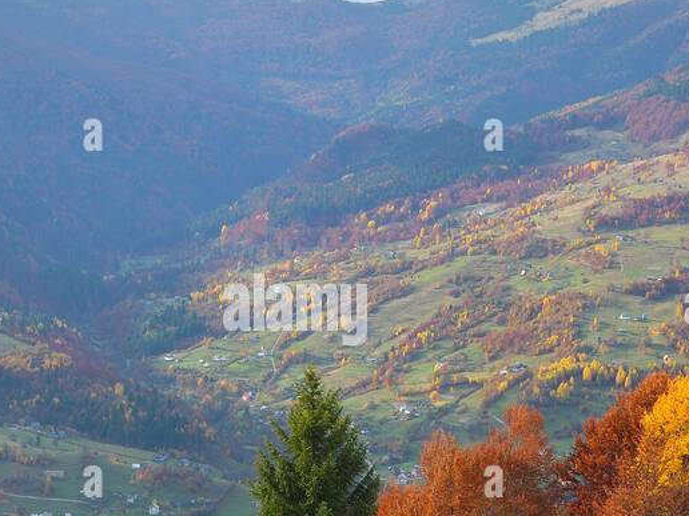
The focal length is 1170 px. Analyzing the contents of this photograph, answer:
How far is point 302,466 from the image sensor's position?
5500 centimetres

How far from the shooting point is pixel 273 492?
2162 inches

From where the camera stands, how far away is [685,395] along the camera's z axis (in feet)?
256

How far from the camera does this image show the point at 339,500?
180 feet

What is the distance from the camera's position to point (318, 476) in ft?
178

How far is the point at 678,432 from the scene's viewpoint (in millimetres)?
76484

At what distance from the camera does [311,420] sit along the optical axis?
185 ft
